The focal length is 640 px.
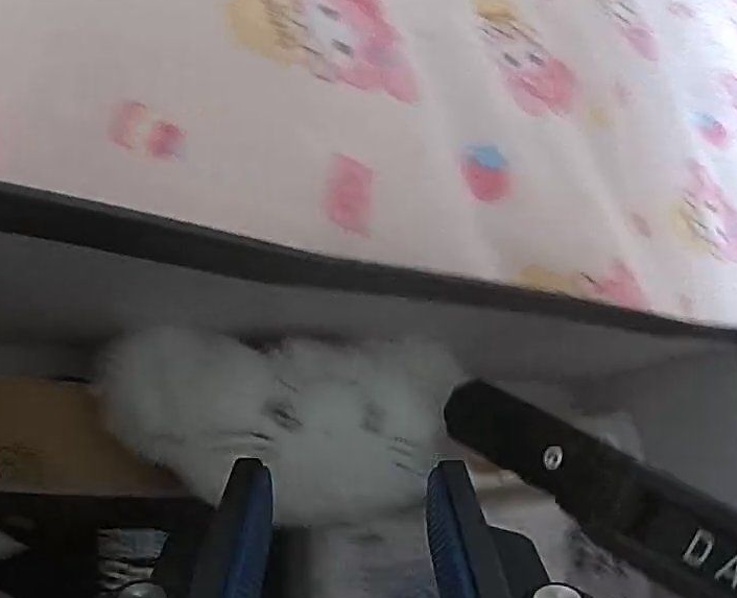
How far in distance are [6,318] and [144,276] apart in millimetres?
51

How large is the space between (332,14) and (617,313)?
0.197 m

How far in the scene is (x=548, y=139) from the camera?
0.359m

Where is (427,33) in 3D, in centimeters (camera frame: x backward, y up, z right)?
(-32.5, 14.3, 3.3)

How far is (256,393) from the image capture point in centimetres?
15.8

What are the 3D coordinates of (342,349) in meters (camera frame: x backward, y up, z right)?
(-0.171, -0.013, -0.007)

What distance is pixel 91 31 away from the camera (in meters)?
0.208

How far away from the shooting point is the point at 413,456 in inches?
6.92

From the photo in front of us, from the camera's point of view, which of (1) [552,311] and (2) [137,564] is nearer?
(2) [137,564]

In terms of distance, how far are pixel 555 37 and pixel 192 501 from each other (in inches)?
15.27

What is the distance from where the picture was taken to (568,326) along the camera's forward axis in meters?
0.178

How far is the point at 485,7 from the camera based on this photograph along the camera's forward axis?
1.217 ft

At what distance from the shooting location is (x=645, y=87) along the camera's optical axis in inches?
17.93

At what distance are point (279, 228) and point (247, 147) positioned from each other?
0.110ft

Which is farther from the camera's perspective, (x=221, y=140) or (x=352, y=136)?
(x=352, y=136)

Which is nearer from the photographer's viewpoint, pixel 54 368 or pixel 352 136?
pixel 54 368

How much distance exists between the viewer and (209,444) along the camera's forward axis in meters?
0.152
